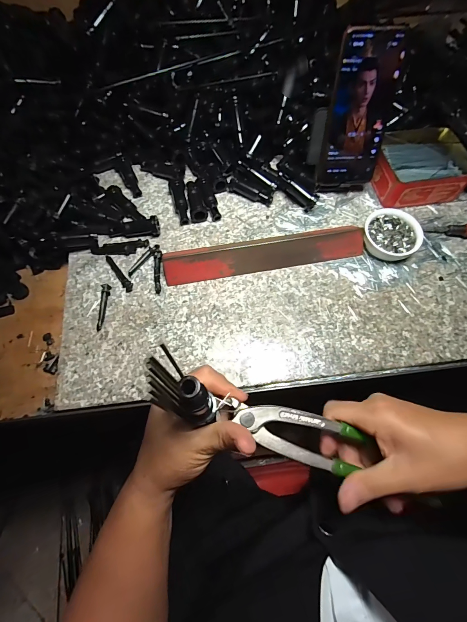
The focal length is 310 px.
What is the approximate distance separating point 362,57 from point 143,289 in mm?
369

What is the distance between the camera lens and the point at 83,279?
0.395 metres

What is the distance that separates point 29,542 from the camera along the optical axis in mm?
973

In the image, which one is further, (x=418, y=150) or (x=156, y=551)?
(x=418, y=150)

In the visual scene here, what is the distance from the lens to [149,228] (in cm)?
40.8

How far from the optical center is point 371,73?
362 mm

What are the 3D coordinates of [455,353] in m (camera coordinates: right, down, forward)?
(0.261, 0.050, 0.367)

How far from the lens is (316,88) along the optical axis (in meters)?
0.451

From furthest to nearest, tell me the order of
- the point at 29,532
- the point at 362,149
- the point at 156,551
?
the point at 29,532
the point at 362,149
the point at 156,551

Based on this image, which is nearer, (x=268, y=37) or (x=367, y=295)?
(x=367, y=295)

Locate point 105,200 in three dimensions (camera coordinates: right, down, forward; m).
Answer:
(-0.178, -0.154, 0.432)

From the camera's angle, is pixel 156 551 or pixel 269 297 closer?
pixel 156 551

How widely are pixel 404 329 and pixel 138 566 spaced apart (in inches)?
14.21

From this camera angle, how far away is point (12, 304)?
1.339 ft

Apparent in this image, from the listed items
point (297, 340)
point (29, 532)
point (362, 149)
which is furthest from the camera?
point (29, 532)

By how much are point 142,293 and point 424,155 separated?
464 mm

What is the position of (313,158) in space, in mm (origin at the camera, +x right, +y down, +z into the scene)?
(109, -209, 426)

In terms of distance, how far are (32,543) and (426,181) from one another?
54.81 inches

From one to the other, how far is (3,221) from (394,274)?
1.632 feet

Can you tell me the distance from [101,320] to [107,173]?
243 millimetres

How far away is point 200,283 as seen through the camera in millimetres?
397

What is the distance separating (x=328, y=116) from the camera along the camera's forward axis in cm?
39.3

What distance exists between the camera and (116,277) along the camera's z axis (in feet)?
1.300
